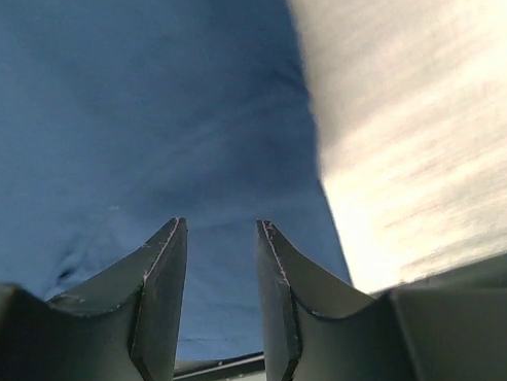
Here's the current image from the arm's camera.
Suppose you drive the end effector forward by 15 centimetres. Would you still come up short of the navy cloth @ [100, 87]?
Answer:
No.
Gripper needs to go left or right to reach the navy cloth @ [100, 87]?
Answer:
left
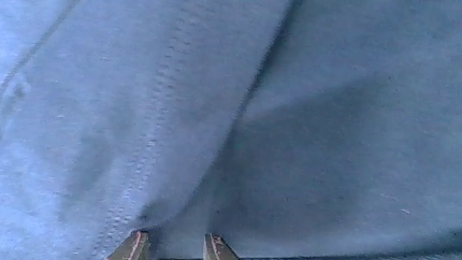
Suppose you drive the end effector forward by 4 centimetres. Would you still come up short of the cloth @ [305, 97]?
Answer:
No.
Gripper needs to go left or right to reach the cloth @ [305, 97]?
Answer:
right
